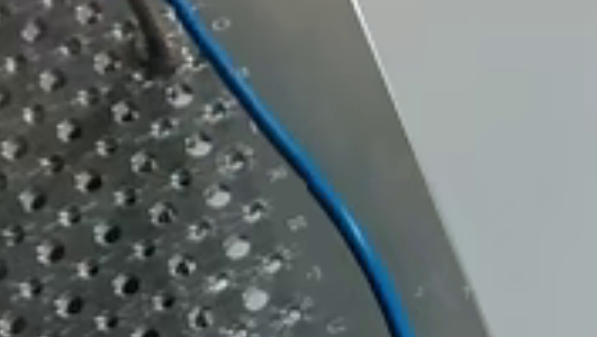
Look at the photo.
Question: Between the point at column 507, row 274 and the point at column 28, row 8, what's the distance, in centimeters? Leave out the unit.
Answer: 35.8

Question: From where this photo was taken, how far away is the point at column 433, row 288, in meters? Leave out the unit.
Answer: 0.356

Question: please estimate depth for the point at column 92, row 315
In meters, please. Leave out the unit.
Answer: 0.359

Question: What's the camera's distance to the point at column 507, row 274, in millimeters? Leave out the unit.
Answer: 639

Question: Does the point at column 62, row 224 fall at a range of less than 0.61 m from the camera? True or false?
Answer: True

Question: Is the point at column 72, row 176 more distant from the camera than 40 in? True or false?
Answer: False

